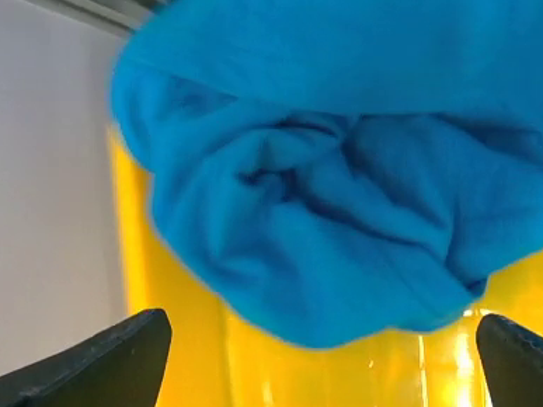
### How far away from the viewer does point (205, 298) sit (cm)? Number only.
30.3

### How far away from the viewer does point (129, 251) sit (cm)? Number only.
27.1

### How far away from the viewer does point (302, 232) sit (cm)? Number only.
23.1

### How far away from the viewer does point (456, 354) sit (cm)? Number only.
25.5

### How far away from the viewer does point (58, 298) sit (cm)? Number only.
29.7

### How far away from the viewer does point (13, 166) sit (cm)? Number only.
28.1

### Range to point (77, 45) (cm)? Number only.
32.2

### Can you measure point (456, 354) to point (205, 298) (cm)? Number only.
13.7

